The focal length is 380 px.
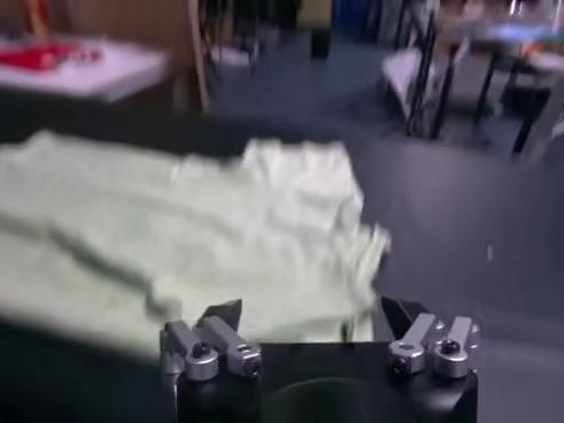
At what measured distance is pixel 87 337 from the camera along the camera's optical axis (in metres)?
0.316

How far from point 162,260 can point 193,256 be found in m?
0.030

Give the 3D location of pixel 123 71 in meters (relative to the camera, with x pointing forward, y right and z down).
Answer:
(1.077, -0.443, -0.391)

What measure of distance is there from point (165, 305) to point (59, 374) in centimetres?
9.1

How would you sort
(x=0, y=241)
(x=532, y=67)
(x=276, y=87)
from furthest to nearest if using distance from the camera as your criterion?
(x=276, y=87), (x=532, y=67), (x=0, y=241)

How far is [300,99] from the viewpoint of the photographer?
350.4 centimetres

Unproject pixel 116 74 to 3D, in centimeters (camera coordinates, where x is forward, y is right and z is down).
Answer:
(104.9, -45.0, -37.4)

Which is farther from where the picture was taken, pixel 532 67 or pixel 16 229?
pixel 532 67

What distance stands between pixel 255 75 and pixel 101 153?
12.765 ft

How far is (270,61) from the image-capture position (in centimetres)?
476.1

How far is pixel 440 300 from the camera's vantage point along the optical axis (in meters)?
0.356

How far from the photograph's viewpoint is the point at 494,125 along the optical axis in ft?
10.016

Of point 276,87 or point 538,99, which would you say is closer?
point 538,99

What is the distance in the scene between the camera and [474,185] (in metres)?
0.545

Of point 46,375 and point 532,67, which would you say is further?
point 532,67

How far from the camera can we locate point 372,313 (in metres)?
0.341

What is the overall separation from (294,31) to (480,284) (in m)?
7.097

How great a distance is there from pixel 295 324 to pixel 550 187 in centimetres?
46.4

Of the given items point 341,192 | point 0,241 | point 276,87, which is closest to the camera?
point 0,241

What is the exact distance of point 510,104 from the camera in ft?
11.431

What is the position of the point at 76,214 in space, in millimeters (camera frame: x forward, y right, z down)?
(443, -237, 4)

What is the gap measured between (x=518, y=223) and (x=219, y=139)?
0.472 m

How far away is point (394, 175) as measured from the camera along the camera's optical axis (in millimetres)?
567
